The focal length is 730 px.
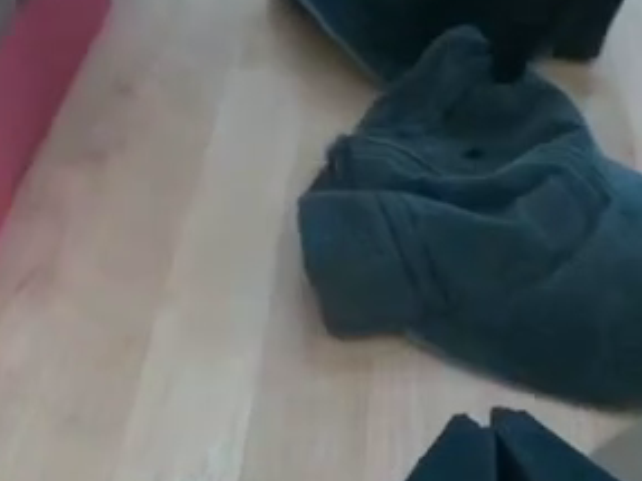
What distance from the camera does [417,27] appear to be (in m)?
0.42

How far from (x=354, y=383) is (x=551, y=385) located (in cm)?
8.4

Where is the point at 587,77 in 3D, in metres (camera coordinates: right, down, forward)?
(0.166, -0.102, 0.444)

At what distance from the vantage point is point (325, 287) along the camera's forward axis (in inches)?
12.21

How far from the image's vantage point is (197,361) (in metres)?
0.31

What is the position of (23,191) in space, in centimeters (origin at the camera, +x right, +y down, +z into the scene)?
(-14.2, -2.3, 37.3)

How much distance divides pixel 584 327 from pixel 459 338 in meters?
0.05

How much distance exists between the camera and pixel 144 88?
0.42 metres

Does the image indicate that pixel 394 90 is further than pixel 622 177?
Yes

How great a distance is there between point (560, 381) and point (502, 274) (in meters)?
0.05

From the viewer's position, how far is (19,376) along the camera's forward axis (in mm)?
306

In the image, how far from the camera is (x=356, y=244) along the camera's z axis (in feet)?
1.01

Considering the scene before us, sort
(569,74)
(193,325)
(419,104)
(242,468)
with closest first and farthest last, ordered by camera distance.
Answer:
(242,468) → (193,325) → (419,104) → (569,74)

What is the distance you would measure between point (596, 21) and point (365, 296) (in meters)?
0.25

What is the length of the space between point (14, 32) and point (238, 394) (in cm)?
19.0

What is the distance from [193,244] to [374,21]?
173mm

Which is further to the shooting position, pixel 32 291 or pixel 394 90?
pixel 394 90

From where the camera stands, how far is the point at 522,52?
1.188 feet

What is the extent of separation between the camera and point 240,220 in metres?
0.36

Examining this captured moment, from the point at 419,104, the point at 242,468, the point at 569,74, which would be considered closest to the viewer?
the point at 242,468

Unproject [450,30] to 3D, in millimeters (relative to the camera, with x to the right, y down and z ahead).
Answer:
(71, -113, 396)

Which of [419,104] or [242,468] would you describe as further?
[419,104]

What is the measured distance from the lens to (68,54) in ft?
1.36
